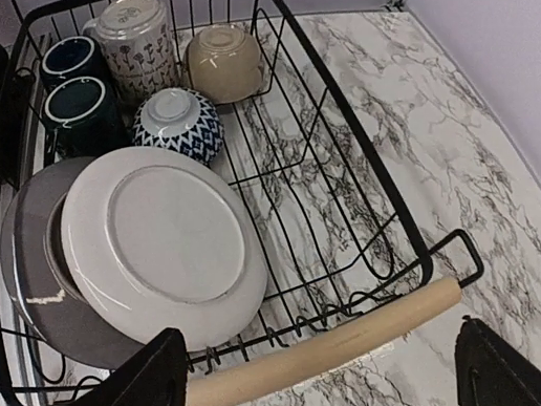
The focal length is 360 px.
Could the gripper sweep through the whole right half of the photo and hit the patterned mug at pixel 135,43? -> no
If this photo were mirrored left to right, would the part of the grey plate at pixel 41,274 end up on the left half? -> no
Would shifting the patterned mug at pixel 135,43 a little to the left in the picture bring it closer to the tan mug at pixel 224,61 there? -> no
